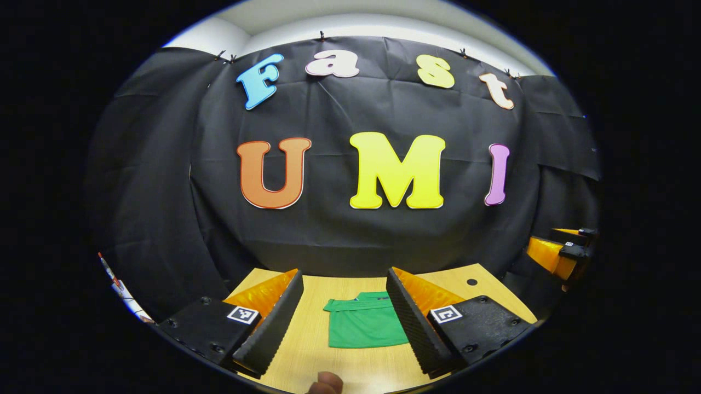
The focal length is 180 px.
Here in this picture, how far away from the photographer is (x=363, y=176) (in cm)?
56.8

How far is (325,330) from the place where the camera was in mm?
373

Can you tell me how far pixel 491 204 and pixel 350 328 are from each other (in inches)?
28.55

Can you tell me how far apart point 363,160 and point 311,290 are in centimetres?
56.4

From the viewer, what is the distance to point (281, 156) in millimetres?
570

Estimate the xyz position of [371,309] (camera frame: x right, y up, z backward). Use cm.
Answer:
(7.2, -40.0, -46.5)

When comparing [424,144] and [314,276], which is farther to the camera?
[314,276]

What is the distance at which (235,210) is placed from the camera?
0.59 metres

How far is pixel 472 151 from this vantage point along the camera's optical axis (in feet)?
1.74

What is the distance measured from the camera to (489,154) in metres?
0.53

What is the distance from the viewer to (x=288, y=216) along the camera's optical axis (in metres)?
0.60

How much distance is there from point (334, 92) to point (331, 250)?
67.9cm

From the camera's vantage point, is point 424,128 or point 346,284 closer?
point 424,128

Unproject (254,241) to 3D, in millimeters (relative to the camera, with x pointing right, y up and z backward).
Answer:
(-383, -184, -621)

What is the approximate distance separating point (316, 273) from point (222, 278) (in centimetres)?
52.9

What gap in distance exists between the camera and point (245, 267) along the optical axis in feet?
2.21

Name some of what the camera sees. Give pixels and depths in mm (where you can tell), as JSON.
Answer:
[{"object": "black cloth back wall", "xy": [339, 241], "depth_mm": 615}, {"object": "pale wooden table", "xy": [350, 366]}, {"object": "folded green shirt", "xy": [364, 328], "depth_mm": 380}]
